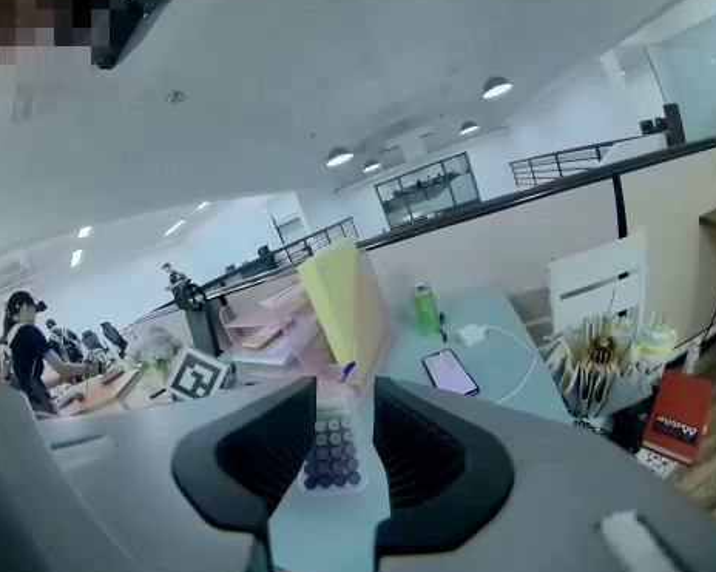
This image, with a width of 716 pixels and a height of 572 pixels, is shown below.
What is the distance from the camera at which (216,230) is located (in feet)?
19.43

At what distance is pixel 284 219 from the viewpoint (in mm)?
5681

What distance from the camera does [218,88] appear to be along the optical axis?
6.745ft

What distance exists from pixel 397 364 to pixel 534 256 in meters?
0.60

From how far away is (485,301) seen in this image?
0.70 meters

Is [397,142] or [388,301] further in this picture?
[397,142]

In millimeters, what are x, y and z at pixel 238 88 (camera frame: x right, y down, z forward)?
(-1581, -2628, 2234)

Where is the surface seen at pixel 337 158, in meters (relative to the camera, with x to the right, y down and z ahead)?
(-0.357, -2.306, 3.799)

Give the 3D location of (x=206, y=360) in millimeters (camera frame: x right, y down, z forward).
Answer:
(-192, 99, 259)

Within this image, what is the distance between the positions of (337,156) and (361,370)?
4112 mm

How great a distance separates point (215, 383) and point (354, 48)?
417.4cm

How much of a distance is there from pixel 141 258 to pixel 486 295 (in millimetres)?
7830

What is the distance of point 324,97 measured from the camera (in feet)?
10.66

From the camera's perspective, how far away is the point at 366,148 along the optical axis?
5.71 meters

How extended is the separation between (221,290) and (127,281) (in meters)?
6.28

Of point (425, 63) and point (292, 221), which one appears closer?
point (425, 63)

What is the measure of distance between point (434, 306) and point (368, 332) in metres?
0.19

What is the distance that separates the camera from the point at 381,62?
2881 mm

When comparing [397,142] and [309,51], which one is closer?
[309,51]

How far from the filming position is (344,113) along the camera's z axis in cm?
390.5

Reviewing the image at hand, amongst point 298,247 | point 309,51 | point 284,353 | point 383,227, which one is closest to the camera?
point 284,353

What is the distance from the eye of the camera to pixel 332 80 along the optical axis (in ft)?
9.58

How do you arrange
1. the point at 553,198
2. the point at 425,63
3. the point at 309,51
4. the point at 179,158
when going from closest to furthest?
1. the point at 553,198
2. the point at 309,51
3. the point at 179,158
4. the point at 425,63
